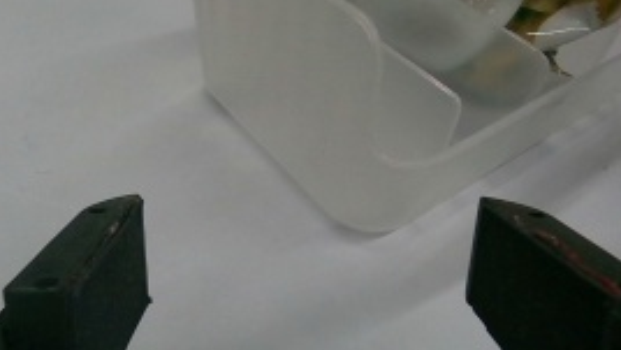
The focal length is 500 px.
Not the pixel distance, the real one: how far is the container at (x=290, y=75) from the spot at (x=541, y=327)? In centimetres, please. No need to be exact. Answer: 13
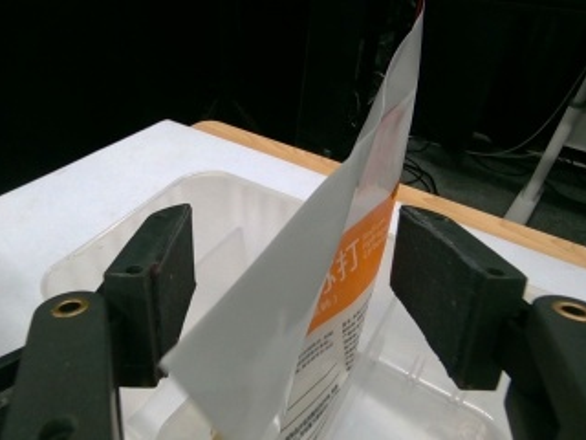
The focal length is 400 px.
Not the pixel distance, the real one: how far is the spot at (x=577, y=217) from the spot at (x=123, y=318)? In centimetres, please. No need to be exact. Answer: 182
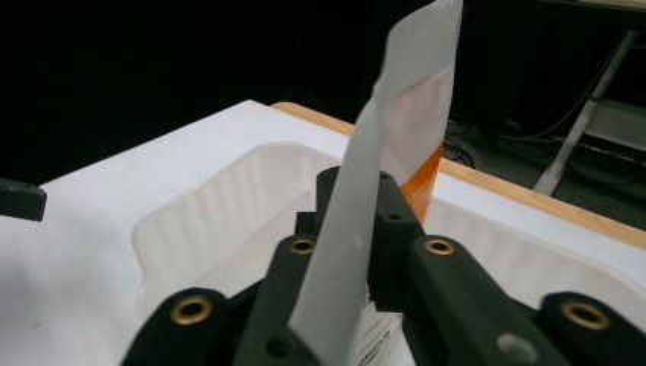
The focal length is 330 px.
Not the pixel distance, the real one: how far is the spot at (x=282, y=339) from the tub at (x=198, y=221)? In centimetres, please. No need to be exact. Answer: 18
